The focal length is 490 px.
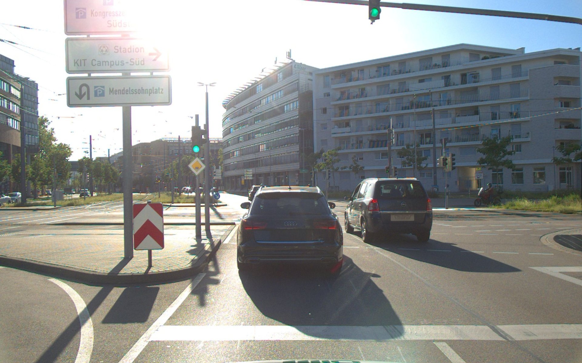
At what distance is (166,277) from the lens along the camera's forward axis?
7818 mm

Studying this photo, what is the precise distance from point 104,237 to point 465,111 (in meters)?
69.2

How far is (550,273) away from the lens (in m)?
8.20

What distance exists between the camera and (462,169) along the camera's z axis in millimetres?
77584

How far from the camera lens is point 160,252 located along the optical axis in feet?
33.5

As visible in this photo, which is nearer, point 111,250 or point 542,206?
point 111,250

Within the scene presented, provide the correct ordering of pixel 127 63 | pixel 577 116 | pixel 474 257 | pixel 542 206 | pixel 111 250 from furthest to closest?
pixel 577 116, pixel 542 206, pixel 111 250, pixel 474 257, pixel 127 63

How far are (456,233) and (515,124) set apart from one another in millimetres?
62439

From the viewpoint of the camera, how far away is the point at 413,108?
78.3m

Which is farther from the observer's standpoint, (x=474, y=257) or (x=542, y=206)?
(x=542, y=206)

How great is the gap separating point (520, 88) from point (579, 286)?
69724 millimetres

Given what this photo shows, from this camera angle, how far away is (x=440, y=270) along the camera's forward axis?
8.50 m

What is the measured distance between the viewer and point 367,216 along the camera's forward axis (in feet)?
42.0

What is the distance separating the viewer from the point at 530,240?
12.5m

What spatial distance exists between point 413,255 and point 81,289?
6399mm

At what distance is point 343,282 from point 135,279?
3345 mm

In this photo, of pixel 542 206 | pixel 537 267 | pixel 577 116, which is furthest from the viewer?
pixel 577 116

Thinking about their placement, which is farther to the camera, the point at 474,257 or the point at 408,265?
the point at 474,257

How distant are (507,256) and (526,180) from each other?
6616 cm

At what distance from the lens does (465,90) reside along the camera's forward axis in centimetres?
7496

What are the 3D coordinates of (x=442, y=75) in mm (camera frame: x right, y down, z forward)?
(23279, -15546, 77467)

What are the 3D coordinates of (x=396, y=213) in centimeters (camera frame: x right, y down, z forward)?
(240, 80, 1173)

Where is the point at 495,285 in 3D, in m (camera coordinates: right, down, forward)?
(3.01, 1.53, 7.38)
